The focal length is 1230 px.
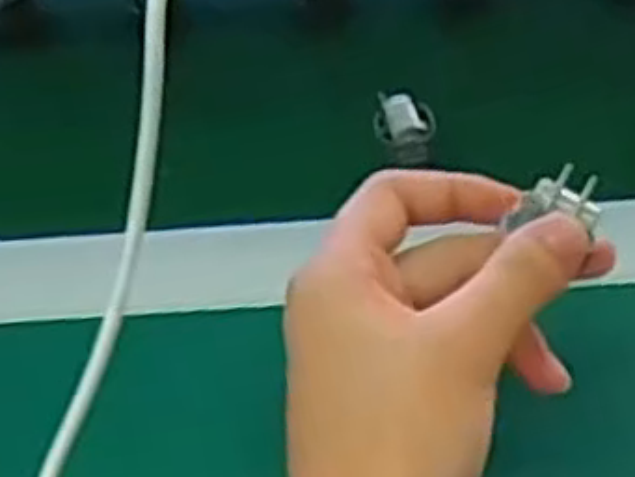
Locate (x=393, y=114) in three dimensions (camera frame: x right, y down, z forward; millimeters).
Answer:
(33, -53, 528)

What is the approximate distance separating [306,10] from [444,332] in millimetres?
299

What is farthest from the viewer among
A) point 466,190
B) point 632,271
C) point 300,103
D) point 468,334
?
point 300,103

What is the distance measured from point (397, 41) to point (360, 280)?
264 mm

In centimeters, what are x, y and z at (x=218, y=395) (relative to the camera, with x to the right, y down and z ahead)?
(-3.9, 6.2, 48.5)

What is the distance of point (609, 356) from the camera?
437 millimetres

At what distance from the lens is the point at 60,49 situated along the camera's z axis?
0.592 meters

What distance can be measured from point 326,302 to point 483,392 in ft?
0.170

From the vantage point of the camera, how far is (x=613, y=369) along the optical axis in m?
0.436

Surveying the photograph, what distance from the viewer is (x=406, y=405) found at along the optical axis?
0.329 meters

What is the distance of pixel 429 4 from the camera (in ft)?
1.952

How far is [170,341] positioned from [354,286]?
0.146 meters

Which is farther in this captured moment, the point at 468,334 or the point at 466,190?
the point at 466,190

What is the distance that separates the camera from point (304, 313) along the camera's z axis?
35.5 cm

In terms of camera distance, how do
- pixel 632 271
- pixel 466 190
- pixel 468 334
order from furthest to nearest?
pixel 632 271 > pixel 466 190 > pixel 468 334

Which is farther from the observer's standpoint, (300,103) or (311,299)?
(300,103)

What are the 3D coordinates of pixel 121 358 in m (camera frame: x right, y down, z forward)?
(-0.074, 0.046, 0.473)

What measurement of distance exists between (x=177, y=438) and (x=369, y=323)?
16.2 cm

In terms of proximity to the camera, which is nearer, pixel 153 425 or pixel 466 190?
pixel 466 190

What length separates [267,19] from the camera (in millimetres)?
602

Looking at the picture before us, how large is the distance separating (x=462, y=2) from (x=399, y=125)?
104mm

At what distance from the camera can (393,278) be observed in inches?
14.48

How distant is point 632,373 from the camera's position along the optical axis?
435mm
